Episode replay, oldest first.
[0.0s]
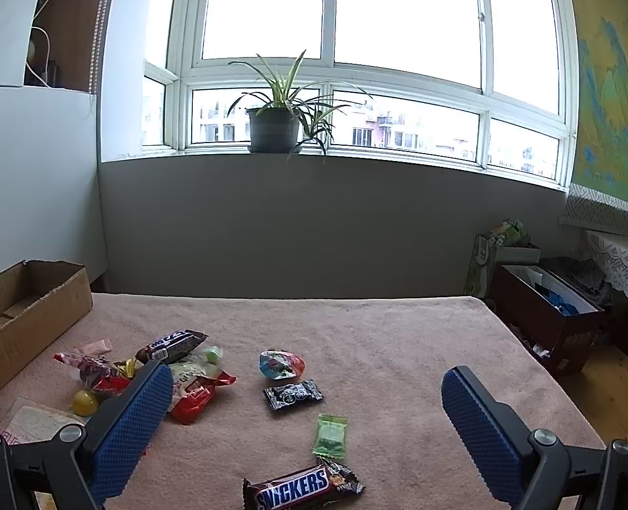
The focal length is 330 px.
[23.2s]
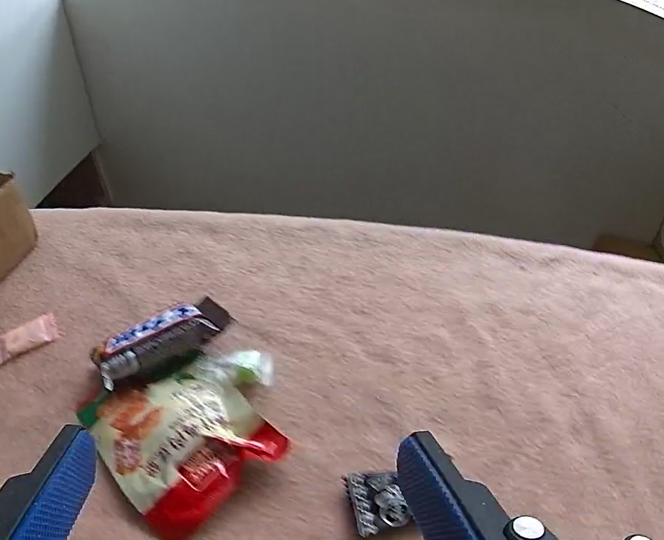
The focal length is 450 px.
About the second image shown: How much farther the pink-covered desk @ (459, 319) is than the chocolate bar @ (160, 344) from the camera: 46 mm.
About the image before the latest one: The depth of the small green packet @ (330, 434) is 225 mm.
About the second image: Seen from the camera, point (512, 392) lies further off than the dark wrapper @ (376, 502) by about 48 mm.
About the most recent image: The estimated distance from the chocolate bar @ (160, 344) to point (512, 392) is 181 mm.
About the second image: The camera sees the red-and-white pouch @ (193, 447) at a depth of 171 mm.
